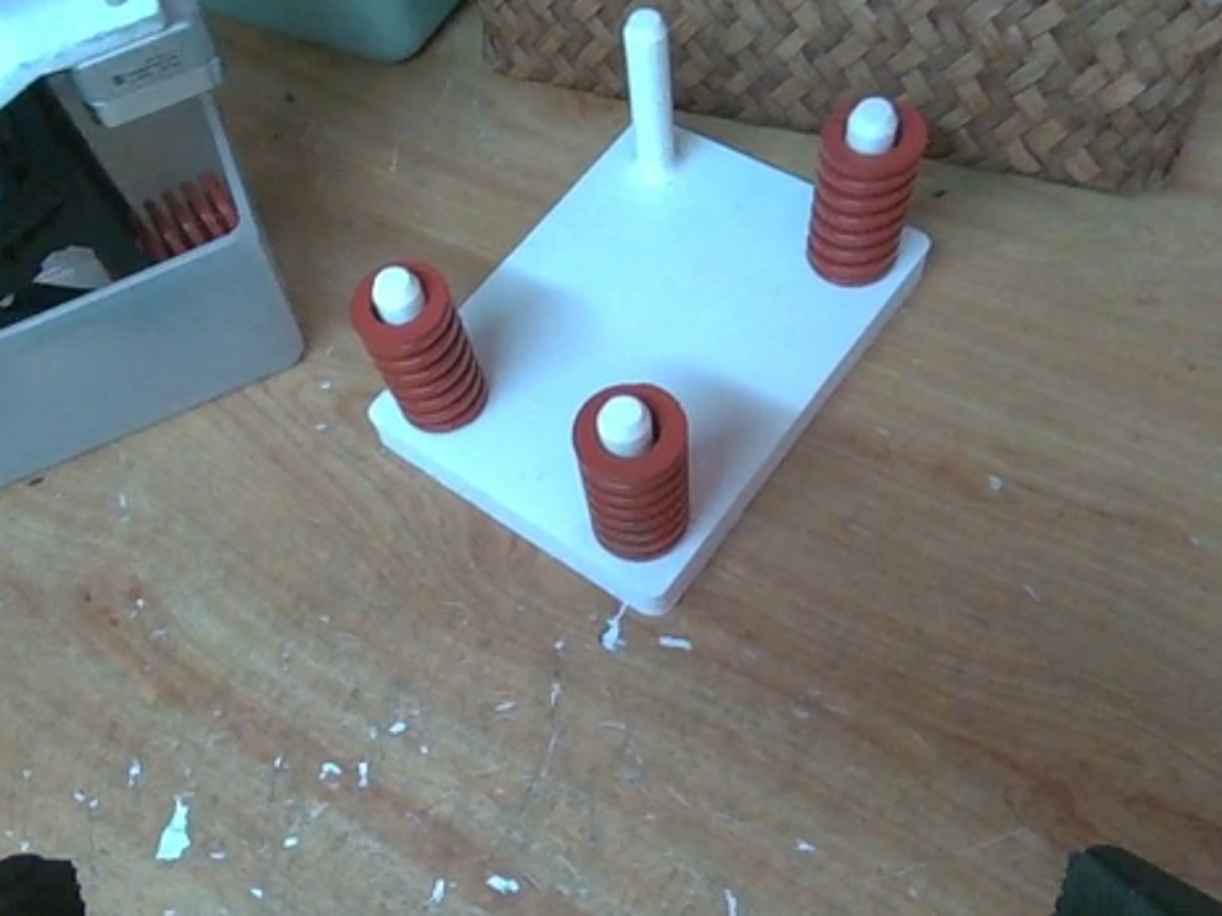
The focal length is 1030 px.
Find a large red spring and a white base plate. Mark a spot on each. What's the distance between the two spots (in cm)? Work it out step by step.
Large red spring: pixel (864, 194), depth ≈ 30.0 cm
White base plate: pixel (669, 281), depth ≈ 34.9 cm
Gap in the image plane ≈ 5.4 cm
Depth gap = 34.9 − 30.0 = 4.9 cm
Total distance = √(gap in the image plane² + depth gap²) = √(5.4² + 4.9²) = 7.3 cm
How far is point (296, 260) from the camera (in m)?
0.40
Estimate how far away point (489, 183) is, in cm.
39.9
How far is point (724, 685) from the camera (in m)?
0.30
